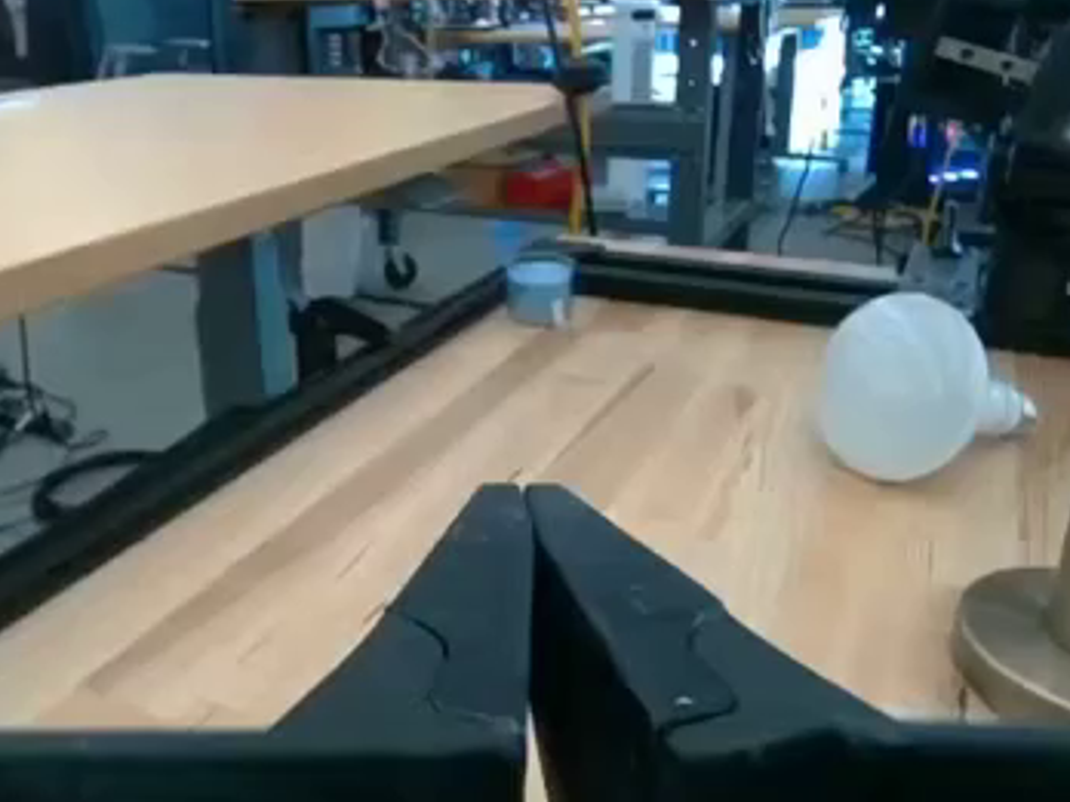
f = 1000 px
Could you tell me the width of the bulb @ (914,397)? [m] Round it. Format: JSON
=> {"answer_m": 0.08}
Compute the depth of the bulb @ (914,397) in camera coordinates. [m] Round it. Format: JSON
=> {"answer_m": 0.48}
